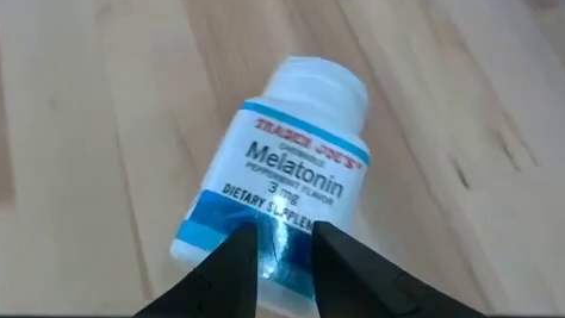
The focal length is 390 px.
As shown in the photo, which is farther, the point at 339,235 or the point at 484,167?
the point at 484,167

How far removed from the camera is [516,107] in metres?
0.195

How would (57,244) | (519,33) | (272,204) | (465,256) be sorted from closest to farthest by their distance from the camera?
(272,204) → (57,244) → (465,256) → (519,33)

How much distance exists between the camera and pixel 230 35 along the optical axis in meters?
0.189

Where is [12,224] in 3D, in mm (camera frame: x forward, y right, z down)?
(139, -105, 25)

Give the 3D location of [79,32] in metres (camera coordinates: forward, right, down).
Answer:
(0.177, -0.097, -0.060)

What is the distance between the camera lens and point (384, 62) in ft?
0.638

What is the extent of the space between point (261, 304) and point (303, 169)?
4.2 centimetres

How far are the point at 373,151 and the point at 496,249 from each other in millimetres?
64

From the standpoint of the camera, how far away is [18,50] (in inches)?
6.63

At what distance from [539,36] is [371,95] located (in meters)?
0.103

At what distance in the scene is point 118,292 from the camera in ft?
0.446

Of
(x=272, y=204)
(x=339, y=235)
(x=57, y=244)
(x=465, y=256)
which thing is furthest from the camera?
(x=465, y=256)

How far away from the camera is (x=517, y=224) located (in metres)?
0.171

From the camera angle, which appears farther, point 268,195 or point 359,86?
point 359,86

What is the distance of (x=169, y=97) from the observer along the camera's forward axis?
170 mm

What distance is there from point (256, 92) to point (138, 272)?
93 mm

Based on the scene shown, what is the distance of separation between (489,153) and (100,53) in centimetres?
18.4

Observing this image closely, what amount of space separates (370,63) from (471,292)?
0.110m

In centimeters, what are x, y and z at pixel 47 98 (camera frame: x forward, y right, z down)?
(16.1, -10.4, -2.7)

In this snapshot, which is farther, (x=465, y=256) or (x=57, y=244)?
(x=465, y=256)

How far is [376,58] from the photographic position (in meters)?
0.195

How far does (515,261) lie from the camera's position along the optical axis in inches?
6.47
